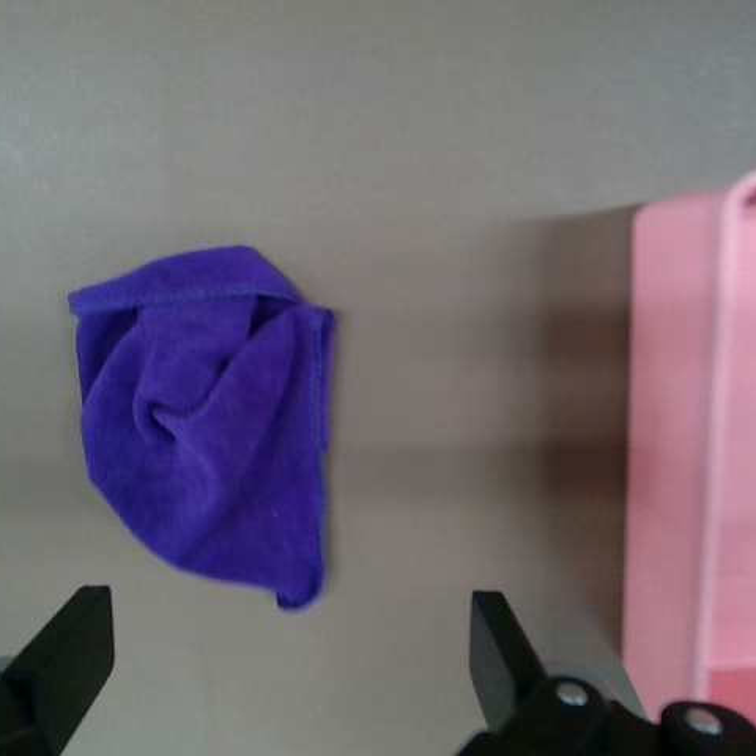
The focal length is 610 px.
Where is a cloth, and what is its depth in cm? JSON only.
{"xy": [205, 355], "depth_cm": 31.2}
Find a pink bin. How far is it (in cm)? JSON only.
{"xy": [731, 563], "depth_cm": 37.8}
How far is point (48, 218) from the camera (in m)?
0.333
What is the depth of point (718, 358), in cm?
24.7
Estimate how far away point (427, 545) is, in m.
0.381
